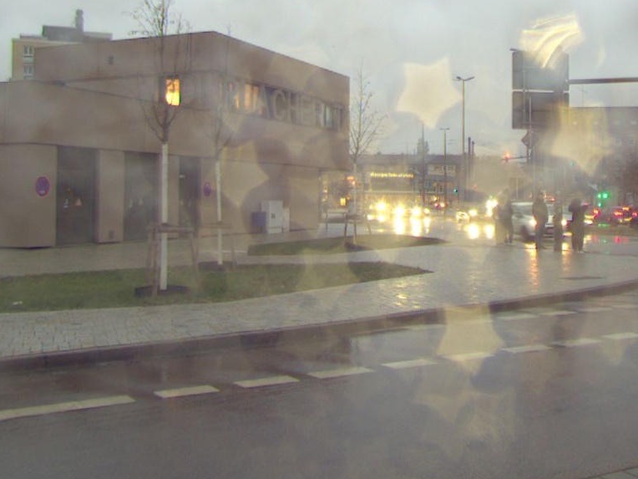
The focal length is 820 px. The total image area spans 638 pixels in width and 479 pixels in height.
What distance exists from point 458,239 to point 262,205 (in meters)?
10.9

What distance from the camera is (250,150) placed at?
33.8 m

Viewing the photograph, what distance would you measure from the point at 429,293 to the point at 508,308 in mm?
1398

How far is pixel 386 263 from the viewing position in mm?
18021

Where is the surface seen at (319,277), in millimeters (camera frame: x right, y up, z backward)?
(3, -639, -14902)

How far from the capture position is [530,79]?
1014 inches

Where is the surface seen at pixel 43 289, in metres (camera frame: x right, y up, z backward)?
(-4.87, -0.83, -14.78)

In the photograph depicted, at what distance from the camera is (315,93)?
3929 centimetres

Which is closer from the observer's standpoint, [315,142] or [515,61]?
[515,61]

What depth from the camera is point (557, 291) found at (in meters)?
12.4

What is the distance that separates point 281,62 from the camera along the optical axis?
36.1 m

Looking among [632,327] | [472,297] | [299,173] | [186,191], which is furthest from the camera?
[299,173]

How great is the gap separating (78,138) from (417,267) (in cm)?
1253

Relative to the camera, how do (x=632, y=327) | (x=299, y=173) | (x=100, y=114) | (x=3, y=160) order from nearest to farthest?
1. (x=632, y=327)
2. (x=3, y=160)
3. (x=100, y=114)
4. (x=299, y=173)

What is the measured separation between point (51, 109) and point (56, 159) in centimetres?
146

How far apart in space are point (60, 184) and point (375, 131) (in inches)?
387

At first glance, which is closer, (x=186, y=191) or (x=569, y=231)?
(x=569, y=231)

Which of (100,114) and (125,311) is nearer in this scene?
(125,311)

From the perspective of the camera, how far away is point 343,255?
20651 millimetres

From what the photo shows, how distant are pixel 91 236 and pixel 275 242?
18.6 feet

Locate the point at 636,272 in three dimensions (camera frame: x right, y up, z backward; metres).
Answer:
(5.70, -0.58, -14.71)

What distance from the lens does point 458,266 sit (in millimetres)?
16872

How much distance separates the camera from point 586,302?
1126 centimetres
